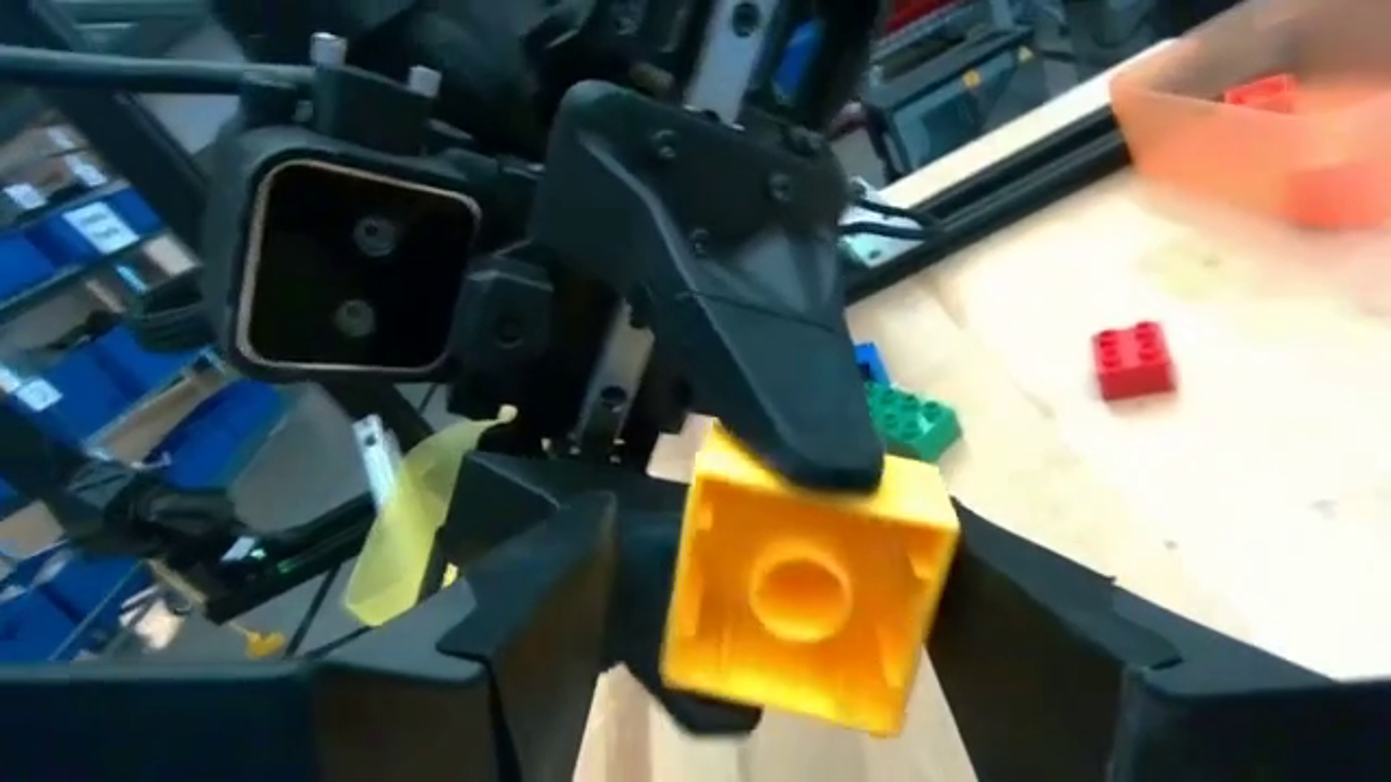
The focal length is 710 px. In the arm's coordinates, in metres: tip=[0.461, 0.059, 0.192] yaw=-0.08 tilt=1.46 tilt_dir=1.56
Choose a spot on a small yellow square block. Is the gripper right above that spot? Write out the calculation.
Small yellow square block: pixel (809, 565)
Where the gripper would land: (765, 514)
Error right in the picture ≈ 0.008 m
Error up in the picture ≈ -0.021 m
Picture right, in the arm's axes = (cos(yaw), sin(yaw)) = (cos(-0.08), sin(-0.08)) = (0.997, -0.080)
Picture up, in the arm's axes = (-sin(yaw), cos(yaw)) = (0.080, 0.997)
Move = error right × picture right + error up × picture up = 0.008 × (0.997, -0.080) + (-0.021) × (0.080, 0.997) = (0.006, -0.022) m
Target = tip + move = (0.461, 0.059) + (0.006, -0.022) = (0.467, 0.037) m
Distance to move = √(0.006² + (-0.022)²) = 0.023 m
Lined up (within 0.02 m)? 0.023 ≥ 0.02, so no
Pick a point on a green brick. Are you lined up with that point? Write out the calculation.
Green brick: pixel (916, 422)
Where the gripper would land: (765, 514)
Error right in the picture ≈ 0.027 m
Error up in the picture ≈ 0.233 m
Picture right, in the arm's axes = (cos(yaw), sin(yaw)) = (cos(-0.08), sin(-0.08)) = (0.997, -0.080)
Picture up, in the arm's axes = (-sin(yaw), cos(yaw)) = (0.080, 0.997)
Move = error right × picture right + error up × picture up = 0.027 × (0.997, -0.080) + 0.233 × (0.080, 0.997) = (0.046, 0.230) m
Target = tip + move = (0.461, 0.059) + (0.046, 0.230) = (0.507, 0.289) m
Distance to move = √(0.046² + 0.230²) = 0.235 m
Lined up (within 0.02 m)? 0.235 ≥ 0.02, so no
